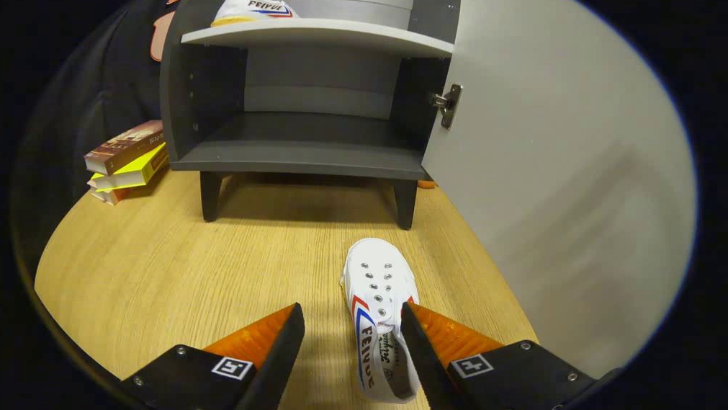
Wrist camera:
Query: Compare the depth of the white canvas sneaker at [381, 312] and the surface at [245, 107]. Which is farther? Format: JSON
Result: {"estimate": "surface at [245, 107]"}
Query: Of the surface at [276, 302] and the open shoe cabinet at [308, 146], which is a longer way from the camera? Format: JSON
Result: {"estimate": "open shoe cabinet at [308, 146]"}
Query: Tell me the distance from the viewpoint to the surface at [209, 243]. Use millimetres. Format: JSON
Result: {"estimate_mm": 253}
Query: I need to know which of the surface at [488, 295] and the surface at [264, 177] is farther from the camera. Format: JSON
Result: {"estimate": "surface at [264, 177]"}
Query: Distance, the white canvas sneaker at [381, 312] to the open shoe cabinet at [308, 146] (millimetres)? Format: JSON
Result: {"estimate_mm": 234}
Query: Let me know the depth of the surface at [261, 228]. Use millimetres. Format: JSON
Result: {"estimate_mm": 297}
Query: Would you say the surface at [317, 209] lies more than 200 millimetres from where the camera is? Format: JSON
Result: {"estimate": true}
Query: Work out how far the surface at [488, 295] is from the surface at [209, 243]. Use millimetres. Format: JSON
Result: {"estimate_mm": 375}
